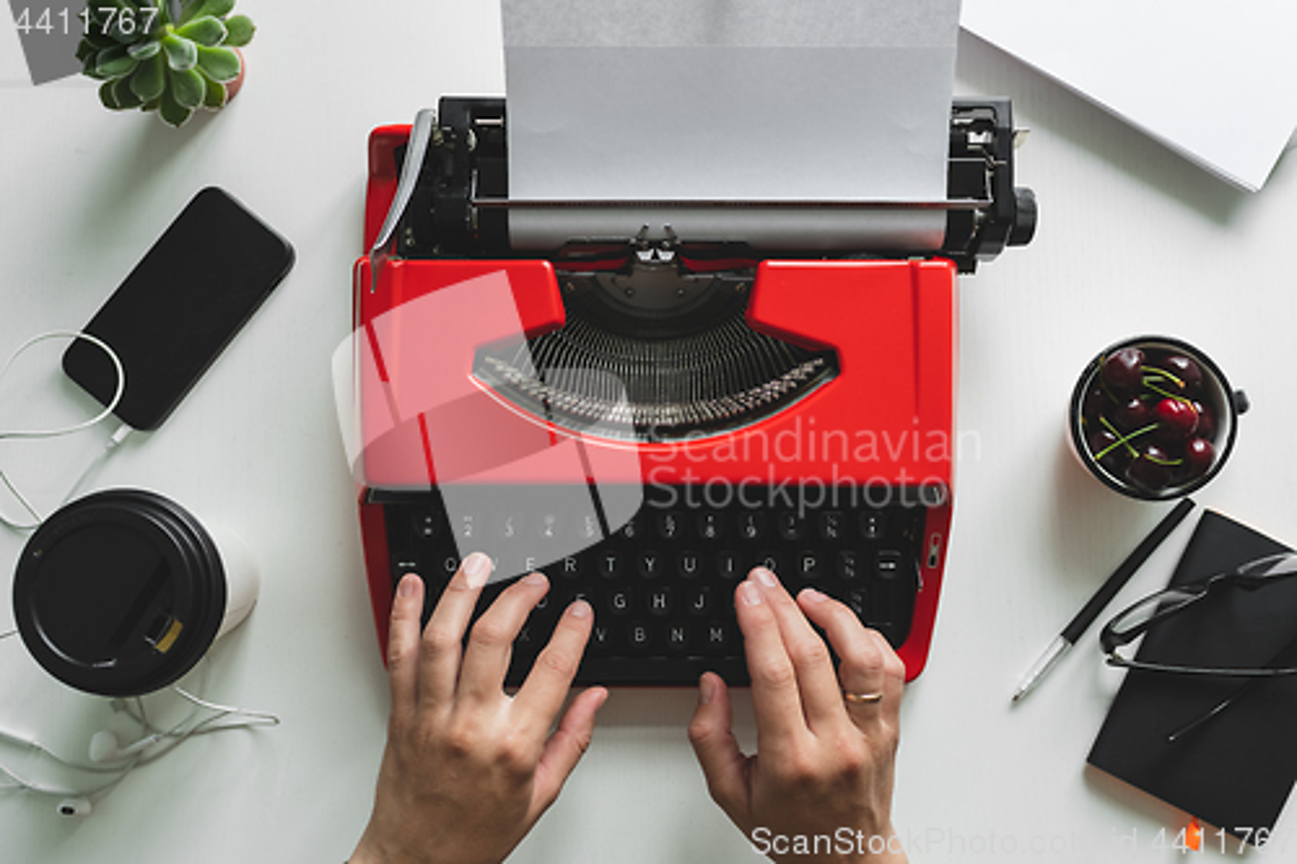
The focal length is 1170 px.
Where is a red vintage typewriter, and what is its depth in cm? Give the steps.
Position in the image: (657, 406)
Edge pixels: (356, 374), (953, 432)
Size in the image = √((953 − 356)² + (432 − 374)²) = 600 px
Physical size ≈ 29.3 cm
Distance from the camera = focal length × physical size / size in the image = 1170 × 29.3 / 600 = 57.1 cm
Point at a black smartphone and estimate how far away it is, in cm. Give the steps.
Position in the image: (180, 307)
Edge pixels: (102, 403), (255, 216)
Size in the image = √((255 − 102)² + (403 − 216)²) = 242 px
Physical size ≈ 13.6 cm
Distance from the camera = focal length × physical size / size in the image = 1170 × 13.6 / 242 = 65.8 cm
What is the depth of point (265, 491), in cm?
66.0
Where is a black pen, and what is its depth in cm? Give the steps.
Position in the image: (1103, 598)
Edge pixels: (1015, 701), (1191, 499)
Size in the image = √((1191 − 1015)² + (701 − 499)²) = 268 px
Physical size ≈ 14.8 cm
Distance from the camera = focal length × physical size / size in the image = 1170 × 14.8 / 268 = 64.6 cm
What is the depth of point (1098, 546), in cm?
65.6
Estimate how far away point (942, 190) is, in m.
0.531
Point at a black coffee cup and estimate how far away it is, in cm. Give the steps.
Position in the image: (128, 592)
Edge pixels: (14, 611), (255, 572)
Size in the image = √((255 − 14)² + (611 − 572)²) = 244 px
Physical size ≈ 12.0 cm
Distance from the camera = focal length × physical size / size in the image = 1170 × 12.0 / 244 = 57.5 cm
